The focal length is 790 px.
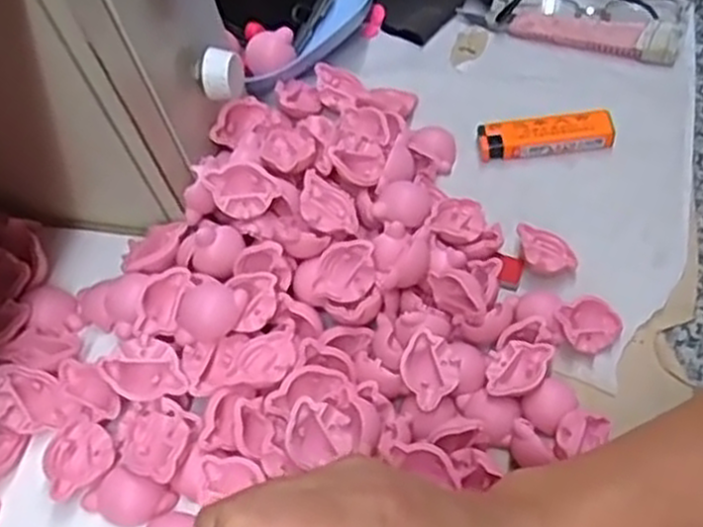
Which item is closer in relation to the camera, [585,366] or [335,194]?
[585,366]

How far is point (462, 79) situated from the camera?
511mm

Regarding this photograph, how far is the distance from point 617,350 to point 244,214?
20.6cm

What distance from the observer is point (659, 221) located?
42.7 cm

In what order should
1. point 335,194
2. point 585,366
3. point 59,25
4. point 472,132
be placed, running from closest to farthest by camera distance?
point 59,25 < point 585,366 < point 335,194 < point 472,132

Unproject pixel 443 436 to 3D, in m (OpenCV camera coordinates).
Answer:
(0.043, 0.080, 0.356)

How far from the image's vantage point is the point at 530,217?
439 millimetres

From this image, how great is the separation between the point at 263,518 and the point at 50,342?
0.232 m

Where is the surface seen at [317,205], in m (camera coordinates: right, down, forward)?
(-0.016, -0.029, 0.420)

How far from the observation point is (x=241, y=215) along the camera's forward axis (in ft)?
1.395

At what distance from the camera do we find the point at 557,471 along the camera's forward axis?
296 millimetres

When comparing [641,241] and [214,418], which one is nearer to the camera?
[214,418]

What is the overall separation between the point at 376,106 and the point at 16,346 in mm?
231

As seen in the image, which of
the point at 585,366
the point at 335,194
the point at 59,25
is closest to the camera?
the point at 59,25

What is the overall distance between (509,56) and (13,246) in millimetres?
314

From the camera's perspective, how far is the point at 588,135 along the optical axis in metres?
0.460

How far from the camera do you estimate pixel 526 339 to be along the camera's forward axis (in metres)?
0.383

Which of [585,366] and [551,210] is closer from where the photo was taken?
[585,366]

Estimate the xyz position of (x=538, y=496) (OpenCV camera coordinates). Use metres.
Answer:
(0.070, 0.088, 0.283)

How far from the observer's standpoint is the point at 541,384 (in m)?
0.374

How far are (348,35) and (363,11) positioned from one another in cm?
1.8

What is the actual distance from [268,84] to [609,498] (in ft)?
1.115

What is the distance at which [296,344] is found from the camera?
0.384m
